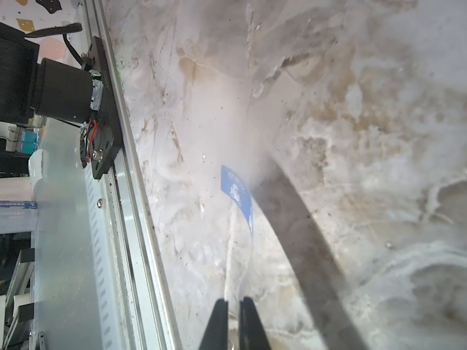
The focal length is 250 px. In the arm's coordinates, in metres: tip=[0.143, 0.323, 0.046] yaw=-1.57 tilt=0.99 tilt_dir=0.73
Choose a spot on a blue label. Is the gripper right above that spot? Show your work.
Blue label: at (235, 189)
Going straight down, the gripper lands at: (285, 296)
Offset right in the image ~ -0.030 m
Offset up in the image ~ 0.048 m
Image right, in the arm's axes = (cos(yaw), sin(yaw)) = (cos(-1.57), sin(-1.57)) = (0.001, -1.000)
Image up, in the arm's axes = (-sin(yaw), cos(yaw)) = (1.000, 0.001)
Move = offset right * image right + offset up * image up = -0.030 * (0.001, -1.000) + 0.048 * (1.000, 0.001) = (0.048, 0.030) m
Target = tip + move = (0.143, 0.323) + (0.048, 0.030) = (0.191, 0.353) m
Distance to move = sqrt(0.048**2 + 0.030**2) = 0.057 m
Lined up (within 0.02 m)? 0.057 >= 0.02, so no
